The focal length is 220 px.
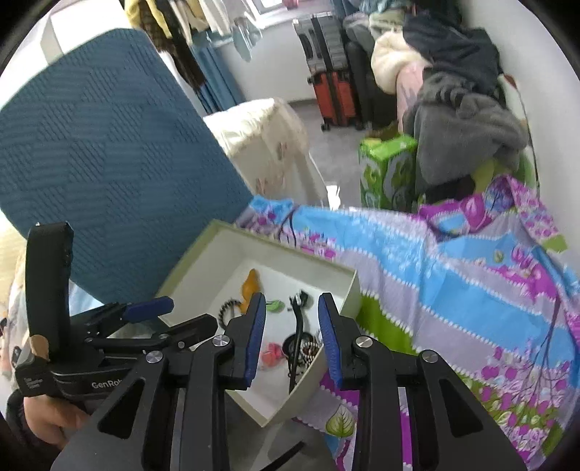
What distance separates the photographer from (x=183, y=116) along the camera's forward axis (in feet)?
0.998

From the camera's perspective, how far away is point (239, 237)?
1.104ft

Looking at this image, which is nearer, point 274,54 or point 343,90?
point 343,90

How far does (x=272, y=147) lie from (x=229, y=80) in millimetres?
1901

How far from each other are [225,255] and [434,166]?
55.5 centimetres

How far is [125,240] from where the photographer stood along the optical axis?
10.32 inches

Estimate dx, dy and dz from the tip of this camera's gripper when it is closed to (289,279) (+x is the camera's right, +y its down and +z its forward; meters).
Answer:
(0.002, 0.025, 0.228)

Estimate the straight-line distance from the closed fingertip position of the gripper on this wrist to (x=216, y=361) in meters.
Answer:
0.067

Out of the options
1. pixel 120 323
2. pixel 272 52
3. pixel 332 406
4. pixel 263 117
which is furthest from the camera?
pixel 272 52

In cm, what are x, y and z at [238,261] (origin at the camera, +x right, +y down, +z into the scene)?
(-9.1, 3.5, 40.5)

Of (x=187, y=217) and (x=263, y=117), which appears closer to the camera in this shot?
(x=187, y=217)

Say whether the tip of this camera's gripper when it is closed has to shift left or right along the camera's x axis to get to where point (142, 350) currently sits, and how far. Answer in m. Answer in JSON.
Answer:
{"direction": "left", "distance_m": 0.087}

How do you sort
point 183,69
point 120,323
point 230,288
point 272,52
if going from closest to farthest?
point 120,323 < point 230,288 < point 183,69 < point 272,52

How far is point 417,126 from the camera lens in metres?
0.541

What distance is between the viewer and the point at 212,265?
0.362 metres

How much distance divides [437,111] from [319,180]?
504mm

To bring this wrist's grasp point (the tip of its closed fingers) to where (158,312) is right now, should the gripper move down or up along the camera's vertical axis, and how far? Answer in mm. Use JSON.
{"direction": "down", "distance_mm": 36}

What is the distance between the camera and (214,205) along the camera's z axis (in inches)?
15.65

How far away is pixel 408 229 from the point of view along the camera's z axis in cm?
33.4

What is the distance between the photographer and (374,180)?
65.6 cm

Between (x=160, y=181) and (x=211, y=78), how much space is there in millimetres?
2118

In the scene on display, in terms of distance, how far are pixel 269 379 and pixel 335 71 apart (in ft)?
4.877

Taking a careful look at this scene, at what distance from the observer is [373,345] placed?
0.073 m

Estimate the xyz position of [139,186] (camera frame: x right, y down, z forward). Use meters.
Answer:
(-0.221, -0.083, 0.271)

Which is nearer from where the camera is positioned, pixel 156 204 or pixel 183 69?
pixel 156 204

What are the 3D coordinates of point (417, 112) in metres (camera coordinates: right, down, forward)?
(0.399, -0.400, 0.515)

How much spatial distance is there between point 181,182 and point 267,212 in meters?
0.185
